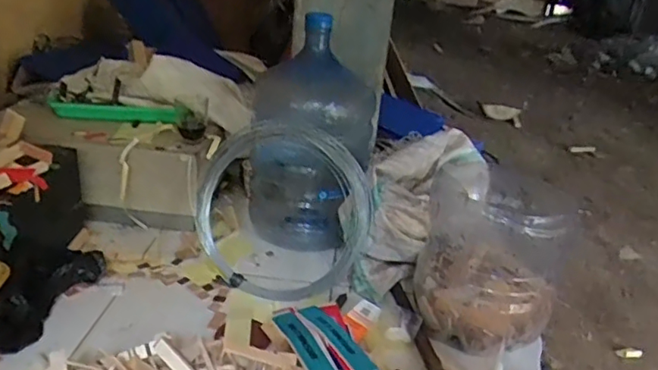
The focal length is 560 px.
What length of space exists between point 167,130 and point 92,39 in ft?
1.486

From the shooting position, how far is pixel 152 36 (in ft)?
5.761

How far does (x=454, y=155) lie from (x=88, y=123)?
0.870 metres

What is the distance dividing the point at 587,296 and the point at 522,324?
542 millimetres

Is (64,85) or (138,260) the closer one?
(138,260)

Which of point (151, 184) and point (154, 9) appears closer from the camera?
point (151, 184)

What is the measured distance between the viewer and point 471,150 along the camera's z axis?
1.398m

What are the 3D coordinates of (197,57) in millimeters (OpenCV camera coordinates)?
(-388, -377, 1640)

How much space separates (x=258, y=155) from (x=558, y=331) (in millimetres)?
752

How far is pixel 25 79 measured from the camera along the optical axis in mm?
1344

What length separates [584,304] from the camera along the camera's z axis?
1.343 metres

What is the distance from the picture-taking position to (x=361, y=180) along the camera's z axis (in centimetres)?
100.1

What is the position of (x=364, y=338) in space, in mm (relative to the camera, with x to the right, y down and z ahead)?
(61, 264, 956)

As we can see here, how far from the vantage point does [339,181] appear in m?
1.044

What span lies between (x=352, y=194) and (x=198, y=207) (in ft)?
1.024

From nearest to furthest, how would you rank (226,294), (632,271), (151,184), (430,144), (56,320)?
(56,320) → (226,294) → (151,184) → (430,144) → (632,271)

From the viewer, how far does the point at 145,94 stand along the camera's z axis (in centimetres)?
120.7

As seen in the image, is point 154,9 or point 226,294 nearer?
point 226,294

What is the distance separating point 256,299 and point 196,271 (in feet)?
0.451

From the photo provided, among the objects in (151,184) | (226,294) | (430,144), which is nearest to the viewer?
(226,294)

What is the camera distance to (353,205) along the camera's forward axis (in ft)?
3.357

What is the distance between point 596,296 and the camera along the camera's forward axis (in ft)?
4.508

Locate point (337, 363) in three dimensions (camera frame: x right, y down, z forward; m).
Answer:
(0.014, 0.279, 0.869)
